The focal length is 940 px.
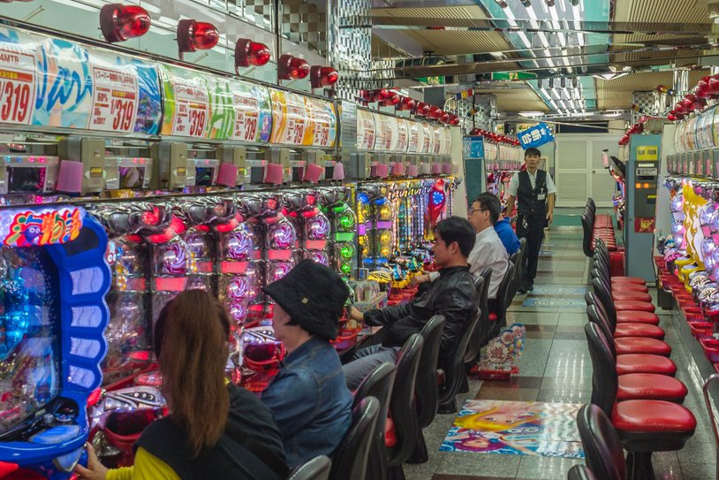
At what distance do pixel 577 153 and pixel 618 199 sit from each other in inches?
434

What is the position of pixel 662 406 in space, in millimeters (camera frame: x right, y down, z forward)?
(1389, 761, 4262)

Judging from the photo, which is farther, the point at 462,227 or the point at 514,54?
the point at 514,54

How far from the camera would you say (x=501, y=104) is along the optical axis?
21.8 meters

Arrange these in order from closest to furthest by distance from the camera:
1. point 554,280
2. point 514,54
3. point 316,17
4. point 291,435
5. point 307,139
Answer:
1. point 291,435
2. point 307,139
3. point 316,17
4. point 514,54
5. point 554,280

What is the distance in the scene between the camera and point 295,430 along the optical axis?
3087 mm

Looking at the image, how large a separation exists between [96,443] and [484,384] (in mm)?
4494

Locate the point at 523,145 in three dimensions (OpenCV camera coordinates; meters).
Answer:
(2.52, -1.45, 14.28)

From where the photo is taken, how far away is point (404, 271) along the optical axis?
7.93 meters

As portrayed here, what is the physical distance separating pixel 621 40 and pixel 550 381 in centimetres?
504

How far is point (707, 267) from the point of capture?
292 inches

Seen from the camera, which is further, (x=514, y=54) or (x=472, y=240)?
(x=514, y=54)

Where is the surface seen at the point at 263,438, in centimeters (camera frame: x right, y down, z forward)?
(-26, 54, 260)

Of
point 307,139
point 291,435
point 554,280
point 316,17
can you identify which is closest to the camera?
point 291,435

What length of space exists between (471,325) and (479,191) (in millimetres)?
7530

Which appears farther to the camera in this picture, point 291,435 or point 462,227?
point 462,227

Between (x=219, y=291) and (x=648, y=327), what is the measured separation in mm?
3273

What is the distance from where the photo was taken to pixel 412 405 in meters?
4.25

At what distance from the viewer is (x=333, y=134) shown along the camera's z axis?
6126 mm

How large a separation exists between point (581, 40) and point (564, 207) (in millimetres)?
18948

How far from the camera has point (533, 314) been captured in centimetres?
1062

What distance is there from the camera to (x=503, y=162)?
17.4 meters

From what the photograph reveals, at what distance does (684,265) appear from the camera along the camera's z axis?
27.7 feet
